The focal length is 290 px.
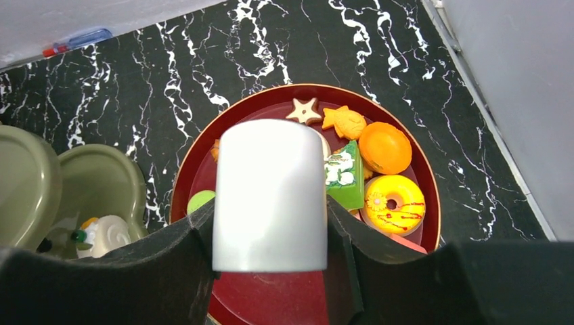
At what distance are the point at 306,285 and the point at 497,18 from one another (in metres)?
0.382

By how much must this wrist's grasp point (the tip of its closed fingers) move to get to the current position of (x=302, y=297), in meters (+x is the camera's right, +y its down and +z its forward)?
(0.024, 0.126, 0.169)

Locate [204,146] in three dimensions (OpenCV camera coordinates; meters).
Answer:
(-0.107, -0.024, 0.379)

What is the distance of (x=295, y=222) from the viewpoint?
0.098 metres

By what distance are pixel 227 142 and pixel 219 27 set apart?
0.406 m

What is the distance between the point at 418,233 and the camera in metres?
0.318

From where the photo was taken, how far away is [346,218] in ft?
0.349

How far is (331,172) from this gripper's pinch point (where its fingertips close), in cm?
13.4

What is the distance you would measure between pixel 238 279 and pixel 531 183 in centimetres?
34.9

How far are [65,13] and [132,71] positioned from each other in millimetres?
139

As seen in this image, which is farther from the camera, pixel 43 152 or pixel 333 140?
pixel 333 140

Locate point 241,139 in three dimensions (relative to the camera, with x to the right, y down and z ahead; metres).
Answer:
(-0.017, -0.009, 0.108)

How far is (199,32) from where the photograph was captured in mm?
454

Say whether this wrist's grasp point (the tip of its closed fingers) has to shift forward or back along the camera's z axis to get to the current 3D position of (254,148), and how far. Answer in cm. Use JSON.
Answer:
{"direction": "back", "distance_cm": 4.4}

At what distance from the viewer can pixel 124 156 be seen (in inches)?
15.31

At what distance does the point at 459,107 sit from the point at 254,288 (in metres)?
0.330

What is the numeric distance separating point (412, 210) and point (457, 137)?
0.399 ft

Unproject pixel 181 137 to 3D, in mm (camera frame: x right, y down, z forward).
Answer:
(-146, -39, 403)

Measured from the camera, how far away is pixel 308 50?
0.418m

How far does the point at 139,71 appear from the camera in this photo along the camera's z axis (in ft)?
1.469

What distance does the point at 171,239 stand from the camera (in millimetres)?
86

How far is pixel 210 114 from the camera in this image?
1.336ft

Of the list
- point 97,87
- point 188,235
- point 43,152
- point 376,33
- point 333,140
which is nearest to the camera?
point 188,235

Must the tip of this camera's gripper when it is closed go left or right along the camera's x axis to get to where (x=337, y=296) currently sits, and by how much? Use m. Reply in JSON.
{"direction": "right", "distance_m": 0.024}

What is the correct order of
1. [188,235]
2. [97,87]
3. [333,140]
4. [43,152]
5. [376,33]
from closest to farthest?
[188,235] < [43,152] < [333,140] < [376,33] < [97,87]

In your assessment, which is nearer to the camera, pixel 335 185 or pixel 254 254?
pixel 254 254

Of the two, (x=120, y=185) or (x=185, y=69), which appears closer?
(x=120, y=185)
